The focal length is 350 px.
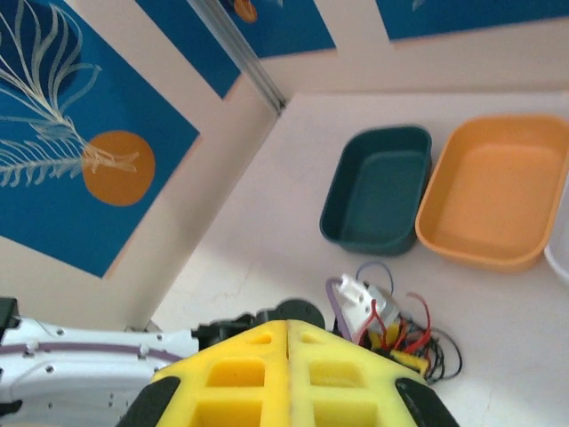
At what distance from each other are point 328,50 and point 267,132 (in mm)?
326

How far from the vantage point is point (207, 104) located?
87.5cm

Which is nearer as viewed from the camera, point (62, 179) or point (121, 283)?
point (62, 179)

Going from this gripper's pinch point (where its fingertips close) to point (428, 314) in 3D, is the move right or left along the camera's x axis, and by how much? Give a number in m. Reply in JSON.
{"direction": "right", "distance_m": 0.208}

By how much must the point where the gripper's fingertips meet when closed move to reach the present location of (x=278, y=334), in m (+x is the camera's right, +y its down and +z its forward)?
(-0.002, -0.005, -0.012)

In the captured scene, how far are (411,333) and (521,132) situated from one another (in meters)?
0.352

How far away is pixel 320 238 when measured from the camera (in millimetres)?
679

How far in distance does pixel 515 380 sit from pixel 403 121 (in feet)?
1.627

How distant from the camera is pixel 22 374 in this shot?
295mm

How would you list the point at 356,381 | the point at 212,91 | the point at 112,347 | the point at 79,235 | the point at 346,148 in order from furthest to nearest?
the point at 212,91
the point at 79,235
the point at 346,148
the point at 112,347
the point at 356,381

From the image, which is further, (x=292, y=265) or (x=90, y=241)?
(x=90, y=241)

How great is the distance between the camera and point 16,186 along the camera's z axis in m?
0.625

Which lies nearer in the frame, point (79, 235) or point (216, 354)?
point (216, 354)

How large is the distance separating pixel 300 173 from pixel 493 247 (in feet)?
1.394

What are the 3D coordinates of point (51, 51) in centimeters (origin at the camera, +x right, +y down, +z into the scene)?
(-41.8, -29.3, 62.4)

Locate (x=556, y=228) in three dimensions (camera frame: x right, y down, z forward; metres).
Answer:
(0.339, 0.018, 0.429)

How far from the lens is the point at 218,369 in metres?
0.071

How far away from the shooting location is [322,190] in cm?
73.9

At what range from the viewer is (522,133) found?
0.536m

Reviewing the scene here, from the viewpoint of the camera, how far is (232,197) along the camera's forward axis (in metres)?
0.888

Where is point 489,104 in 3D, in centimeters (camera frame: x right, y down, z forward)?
(37.8, -19.9, 63.3)

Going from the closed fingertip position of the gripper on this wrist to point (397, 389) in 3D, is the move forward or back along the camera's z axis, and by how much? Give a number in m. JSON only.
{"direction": "back", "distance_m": 0.034}

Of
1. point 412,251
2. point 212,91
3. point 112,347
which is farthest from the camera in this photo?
point 212,91

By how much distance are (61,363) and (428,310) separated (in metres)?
0.458

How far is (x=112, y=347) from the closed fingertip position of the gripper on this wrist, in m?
0.313

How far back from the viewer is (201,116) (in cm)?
87.0

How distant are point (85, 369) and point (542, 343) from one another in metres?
0.509
